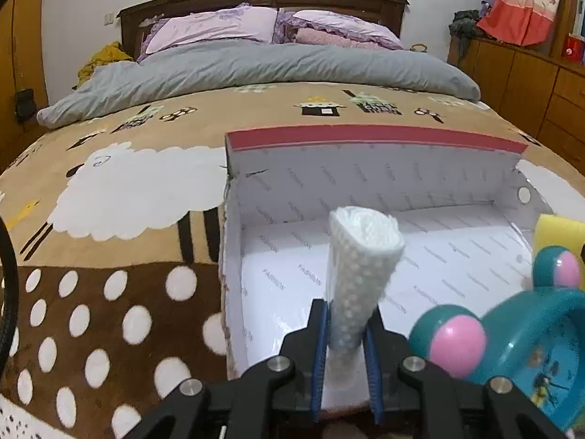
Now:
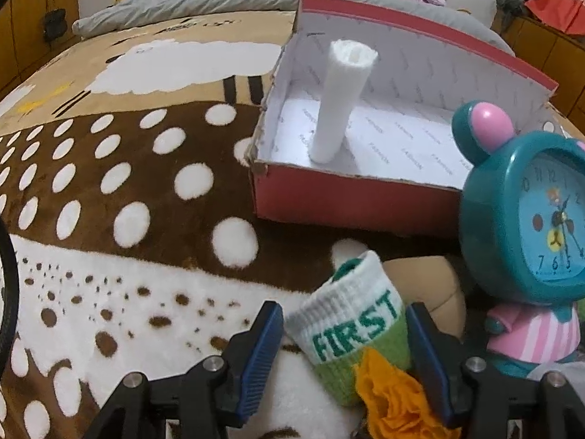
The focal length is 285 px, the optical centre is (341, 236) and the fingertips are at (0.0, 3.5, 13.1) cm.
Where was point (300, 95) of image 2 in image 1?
[255, 246]
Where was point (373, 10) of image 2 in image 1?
[316, 130]
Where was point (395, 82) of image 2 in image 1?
[354, 198]
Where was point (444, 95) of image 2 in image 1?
[410, 196]
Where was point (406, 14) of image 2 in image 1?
[355, 120]
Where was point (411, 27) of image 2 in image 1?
[362, 139]
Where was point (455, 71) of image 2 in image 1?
[418, 169]
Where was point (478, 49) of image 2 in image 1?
[440, 140]
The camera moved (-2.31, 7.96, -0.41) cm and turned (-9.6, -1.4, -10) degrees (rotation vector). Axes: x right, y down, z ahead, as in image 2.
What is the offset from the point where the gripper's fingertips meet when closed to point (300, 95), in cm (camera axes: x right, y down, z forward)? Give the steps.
Match in image 1: (255, 246)
Lens distortion: too large to triangulate
Depth ≈ 23.2 cm
Right of the camera ≈ -3.6 cm
Down from the camera ≈ -12.7 cm
Offset = (right, down, depth) − fingertips = (-3.6, -12.7, 23.2) − (0.0, 3.5, 13.1) = (-3.6, -16.2, 10.1) cm
Would the fingertips close on that exact spot? no
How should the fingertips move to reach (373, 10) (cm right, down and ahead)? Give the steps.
Match in image 1: (316, 130)
Lens distortion: too large to triangulate
Depth ≈ 17.9 cm
Right of the camera ≈ 2.6 cm
Down from the camera ≈ -18.5 cm
Offset = (right, down, depth) − fingertips = (2.6, -18.5, 17.9) − (0.0, 3.5, 13.1) = (2.6, -22.0, 4.8) cm
Would the fingertips close on that exact spot? no
